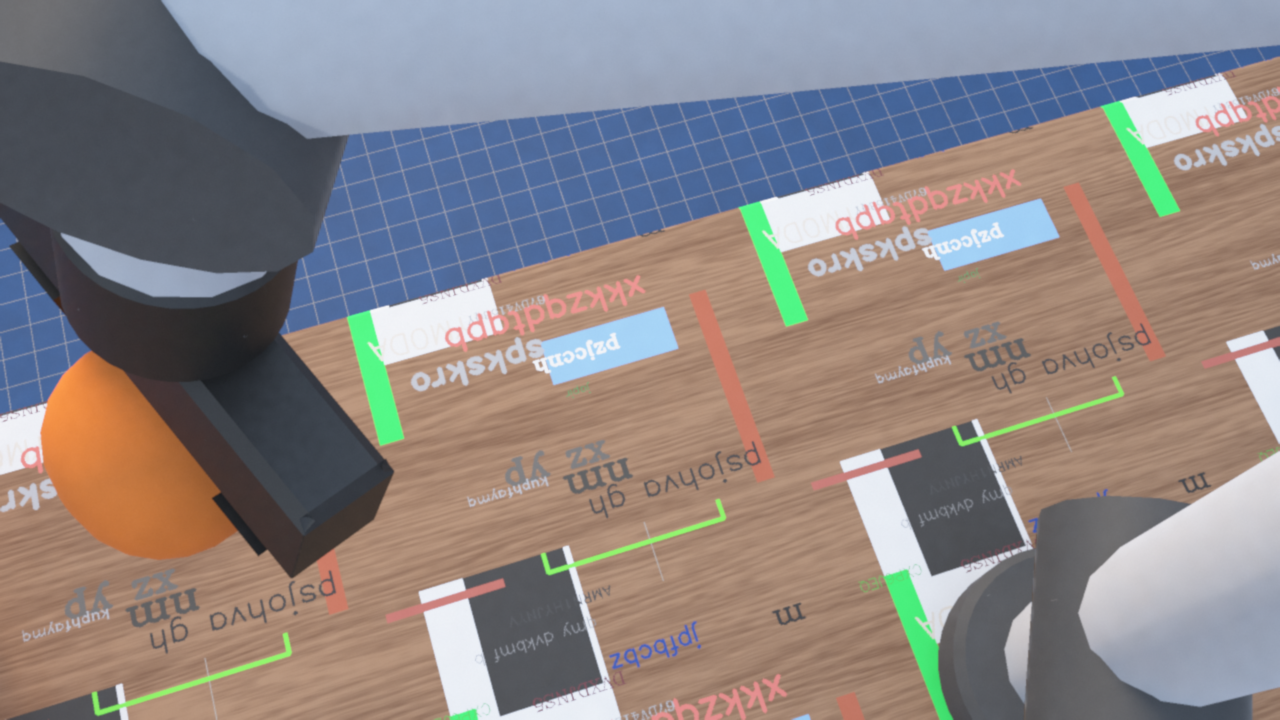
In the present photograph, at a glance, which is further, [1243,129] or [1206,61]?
[1206,61]

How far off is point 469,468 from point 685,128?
3.254ft

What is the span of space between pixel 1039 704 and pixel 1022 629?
6.8cm

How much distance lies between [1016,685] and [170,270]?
38.1cm

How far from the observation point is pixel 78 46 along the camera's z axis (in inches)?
8.00

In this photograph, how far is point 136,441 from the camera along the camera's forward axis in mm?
400

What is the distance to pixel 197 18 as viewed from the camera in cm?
20.7

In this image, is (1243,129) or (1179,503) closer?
(1179,503)

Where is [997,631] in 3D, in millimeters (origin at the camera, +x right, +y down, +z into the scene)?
(150, 114, 529)

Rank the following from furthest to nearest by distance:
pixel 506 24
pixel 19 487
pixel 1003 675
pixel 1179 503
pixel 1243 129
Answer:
pixel 1243 129 > pixel 19 487 > pixel 1003 675 > pixel 1179 503 > pixel 506 24

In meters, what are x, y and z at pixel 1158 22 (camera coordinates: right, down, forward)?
(0.056, -0.037, 0.137)

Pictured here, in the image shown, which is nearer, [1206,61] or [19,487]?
[19,487]

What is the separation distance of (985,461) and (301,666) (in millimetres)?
325

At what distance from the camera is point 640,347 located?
61.1 cm

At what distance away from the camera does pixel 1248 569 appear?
1.064 feet

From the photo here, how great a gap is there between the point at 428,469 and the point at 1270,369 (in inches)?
16.06

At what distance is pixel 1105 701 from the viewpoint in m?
0.42

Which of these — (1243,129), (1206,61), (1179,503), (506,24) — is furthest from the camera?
(1206,61)

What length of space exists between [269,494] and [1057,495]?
1.268 ft

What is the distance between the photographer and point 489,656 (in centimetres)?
55.6

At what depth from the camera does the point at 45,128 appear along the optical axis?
0.22 metres

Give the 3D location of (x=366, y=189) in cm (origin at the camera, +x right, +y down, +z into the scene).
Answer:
(-32.0, -20.0, 147.7)

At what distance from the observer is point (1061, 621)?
0.45 metres
